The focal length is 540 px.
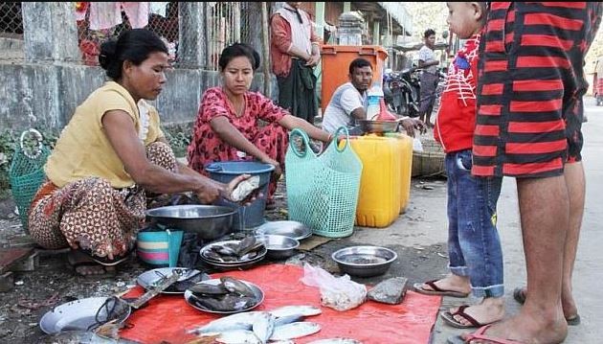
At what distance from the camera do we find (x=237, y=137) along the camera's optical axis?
3.60 metres

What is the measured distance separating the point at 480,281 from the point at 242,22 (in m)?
7.33

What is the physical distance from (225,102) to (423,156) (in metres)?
2.41

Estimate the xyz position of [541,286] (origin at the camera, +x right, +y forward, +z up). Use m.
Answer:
(0.84, 1.89, -0.40)

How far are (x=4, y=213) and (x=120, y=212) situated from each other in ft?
5.41

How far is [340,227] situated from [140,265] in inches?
49.9

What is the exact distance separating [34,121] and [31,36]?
79 cm

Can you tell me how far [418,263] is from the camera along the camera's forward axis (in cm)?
309

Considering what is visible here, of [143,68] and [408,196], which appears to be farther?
[408,196]

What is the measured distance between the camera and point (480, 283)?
218 cm

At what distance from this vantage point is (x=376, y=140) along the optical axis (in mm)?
3625

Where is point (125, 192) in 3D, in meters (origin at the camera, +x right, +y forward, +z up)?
(-0.92, 2.83, -0.11)

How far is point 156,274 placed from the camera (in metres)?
2.62

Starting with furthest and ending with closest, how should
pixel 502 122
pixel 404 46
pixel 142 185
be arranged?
pixel 404 46
pixel 142 185
pixel 502 122

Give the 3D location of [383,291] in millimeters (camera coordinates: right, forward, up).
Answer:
(376, 2473, -549)

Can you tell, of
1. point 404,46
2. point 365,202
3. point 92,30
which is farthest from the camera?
point 404,46

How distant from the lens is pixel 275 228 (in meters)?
3.43

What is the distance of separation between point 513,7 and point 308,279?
1566 millimetres

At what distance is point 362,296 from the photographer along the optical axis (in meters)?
2.43

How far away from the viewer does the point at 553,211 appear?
1817 mm

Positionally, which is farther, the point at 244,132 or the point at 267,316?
the point at 244,132

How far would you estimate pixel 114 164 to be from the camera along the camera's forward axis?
2.87 meters
